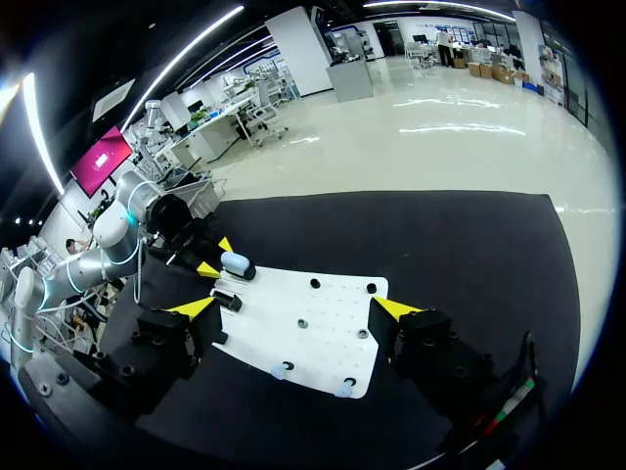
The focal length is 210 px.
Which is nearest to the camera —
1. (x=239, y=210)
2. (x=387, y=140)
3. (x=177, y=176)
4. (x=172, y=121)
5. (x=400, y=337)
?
(x=400, y=337)

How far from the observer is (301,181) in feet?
6.29

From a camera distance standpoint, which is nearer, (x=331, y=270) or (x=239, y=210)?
(x=331, y=270)

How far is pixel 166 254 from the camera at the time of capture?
51.1cm

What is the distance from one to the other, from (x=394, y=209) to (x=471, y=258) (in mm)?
159

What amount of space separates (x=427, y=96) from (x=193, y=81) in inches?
241.36

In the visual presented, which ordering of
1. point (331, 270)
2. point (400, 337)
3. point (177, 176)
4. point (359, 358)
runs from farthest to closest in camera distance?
point (177, 176) → point (331, 270) → point (359, 358) → point (400, 337)

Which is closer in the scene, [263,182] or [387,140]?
[387,140]

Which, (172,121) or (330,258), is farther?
(172,121)

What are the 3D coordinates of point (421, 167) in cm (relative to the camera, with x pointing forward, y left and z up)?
(143.5, -97.6, 49.6)

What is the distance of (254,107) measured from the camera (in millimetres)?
2991

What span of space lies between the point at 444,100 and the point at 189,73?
6.06 m

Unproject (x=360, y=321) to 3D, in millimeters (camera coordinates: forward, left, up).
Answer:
(231, -73, -115)

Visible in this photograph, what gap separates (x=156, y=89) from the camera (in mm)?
3519

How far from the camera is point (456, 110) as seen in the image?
73.96 inches

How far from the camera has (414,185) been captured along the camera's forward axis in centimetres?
134.2

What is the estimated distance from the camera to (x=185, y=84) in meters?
4.41

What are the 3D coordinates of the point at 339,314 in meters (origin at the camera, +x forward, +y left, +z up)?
(0.246, -0.049, -0.110)

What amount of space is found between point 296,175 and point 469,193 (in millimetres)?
1835

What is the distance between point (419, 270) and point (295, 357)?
20.0cm

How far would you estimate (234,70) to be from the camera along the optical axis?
180.83 inches

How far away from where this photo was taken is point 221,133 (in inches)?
137.35

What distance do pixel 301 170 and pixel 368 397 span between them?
6.703 feet
